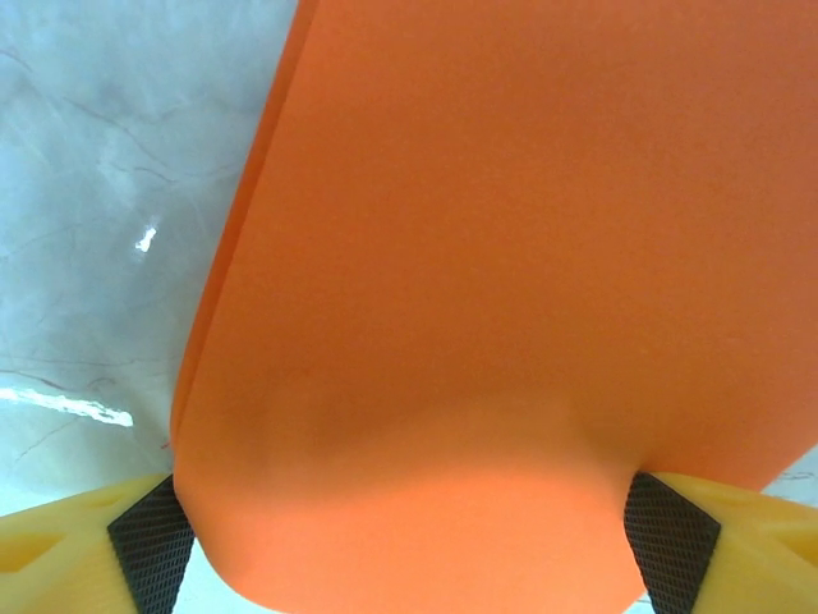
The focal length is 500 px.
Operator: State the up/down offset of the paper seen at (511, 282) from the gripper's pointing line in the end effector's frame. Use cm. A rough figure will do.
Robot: Up: 4 cm.
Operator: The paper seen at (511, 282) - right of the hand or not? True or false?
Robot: True.
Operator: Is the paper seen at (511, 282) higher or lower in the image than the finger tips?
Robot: Higher.
